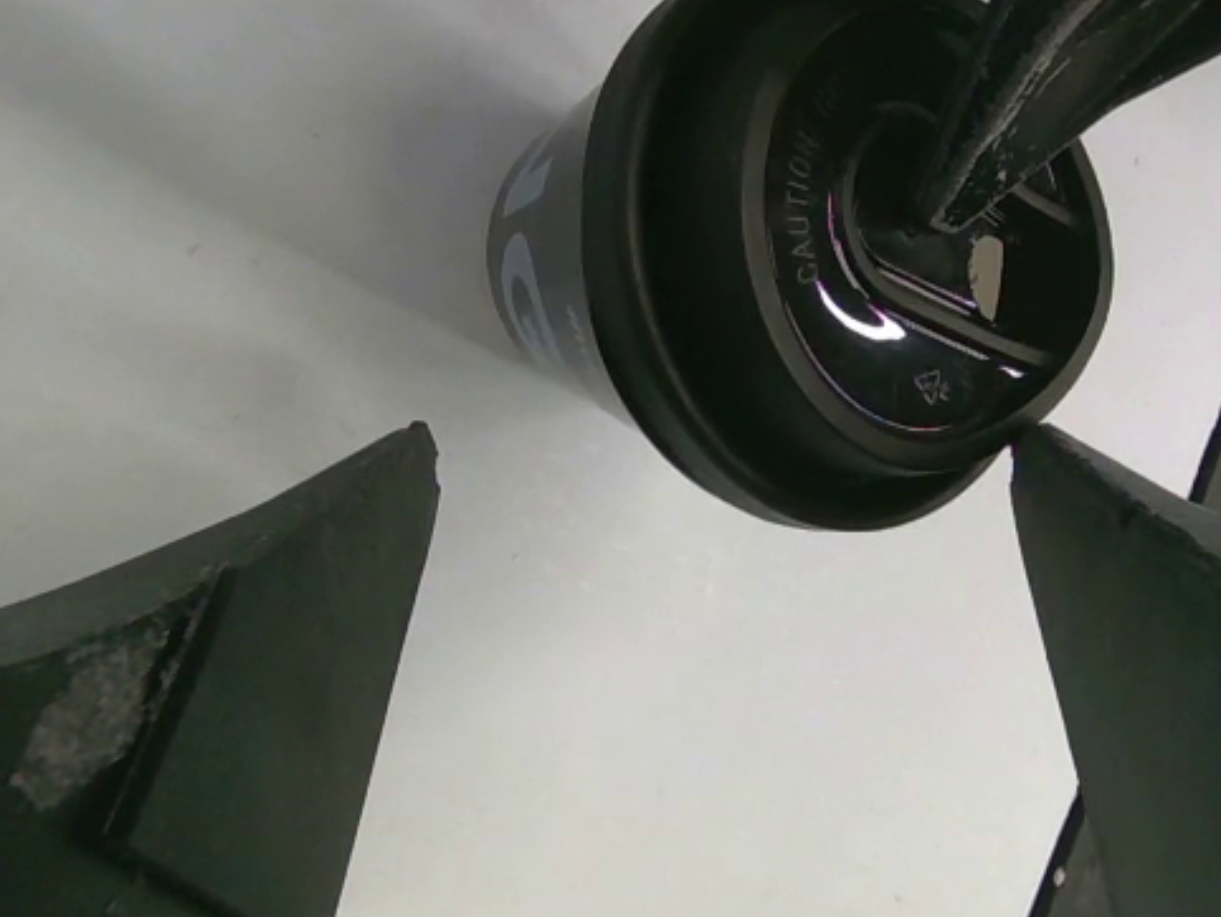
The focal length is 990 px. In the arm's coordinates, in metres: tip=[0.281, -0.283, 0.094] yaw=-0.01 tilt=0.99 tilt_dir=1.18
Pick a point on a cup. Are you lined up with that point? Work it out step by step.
Cup: at (672, 305)
Going straight down, the gripper lands at: (718, 454)
Offset right in the picture ≈ -0.013 m
Offset up in the picture ≈ 0.021 m
Picture right, in the arm's axes = (cos(yaw), sin(yaw)) = (cos(-0.01), sin(-0.01)) = (1.000, -0.010)
Picture up, in the arm's axes = (-sin(yaw), cos(yaw)) = (0.010, 1.000)
Move = offset right · picture right + offset up · picture up = -0.013 · (1.000, -0.010) + 0.021 · (0.010, 1.000) = (-0.013, 0.021) m
Target = tip + move = (0.281, -0.283) + (-0.013, 0.021) = (0.268, -0.262) m
Length of the move = √((-0.013)² + 0.021²) = 0.025 m
Lined up (within 0.02 m)? 0.025 ≥ 0.02, so no
